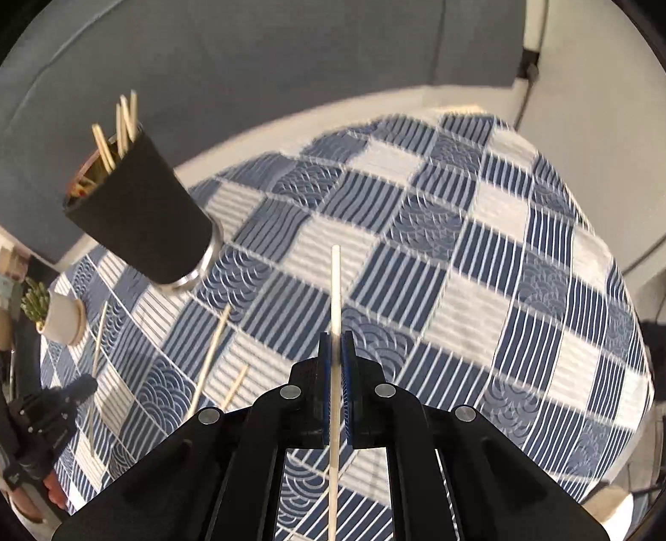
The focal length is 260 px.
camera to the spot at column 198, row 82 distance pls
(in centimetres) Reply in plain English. It's 25.6 centimeters away.
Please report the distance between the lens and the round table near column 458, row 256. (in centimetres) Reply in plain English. Around 24.1 centimeters.
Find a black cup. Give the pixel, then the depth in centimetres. column 148, row 214, 18.1 centimeters
